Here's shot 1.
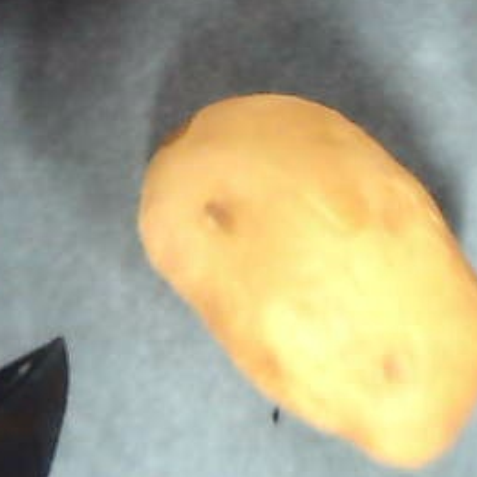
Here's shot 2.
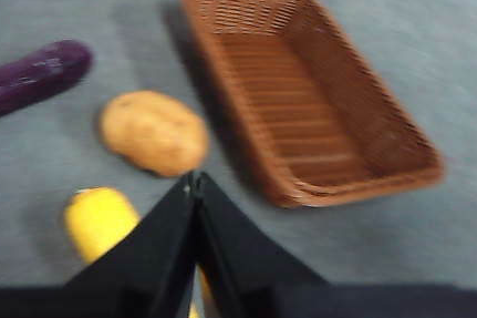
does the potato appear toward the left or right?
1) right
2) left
2)
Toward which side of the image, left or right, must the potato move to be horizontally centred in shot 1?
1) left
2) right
1)
